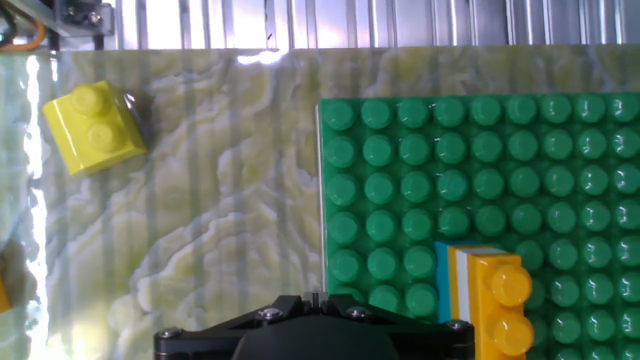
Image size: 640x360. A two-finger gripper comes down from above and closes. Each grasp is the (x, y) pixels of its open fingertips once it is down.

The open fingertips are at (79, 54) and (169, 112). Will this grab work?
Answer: No

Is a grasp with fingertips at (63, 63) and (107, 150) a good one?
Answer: No

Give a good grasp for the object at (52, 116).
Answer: [[71, 87], [117, 170]]

